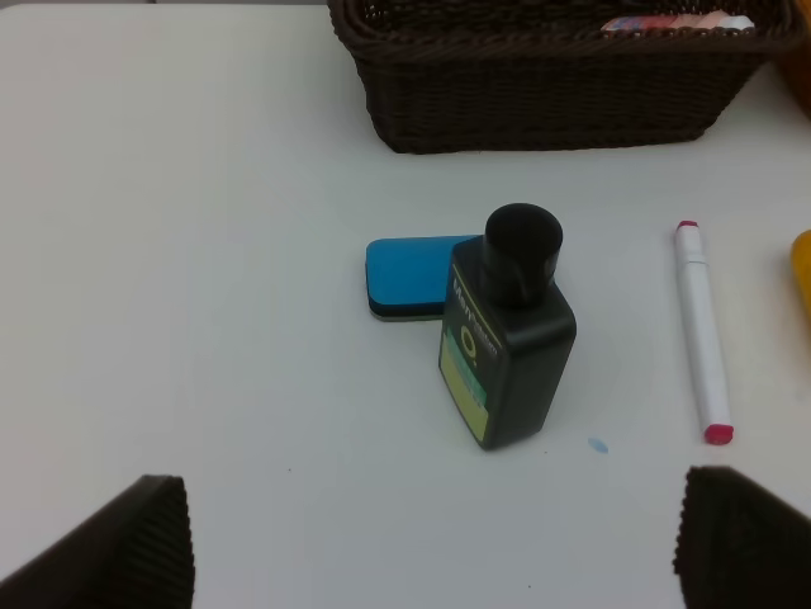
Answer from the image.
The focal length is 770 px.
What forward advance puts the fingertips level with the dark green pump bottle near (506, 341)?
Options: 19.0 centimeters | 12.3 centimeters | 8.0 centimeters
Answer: 19.0 centimeters
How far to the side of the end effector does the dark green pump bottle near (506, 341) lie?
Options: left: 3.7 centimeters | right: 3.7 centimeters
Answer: right: 3.7 centimeters
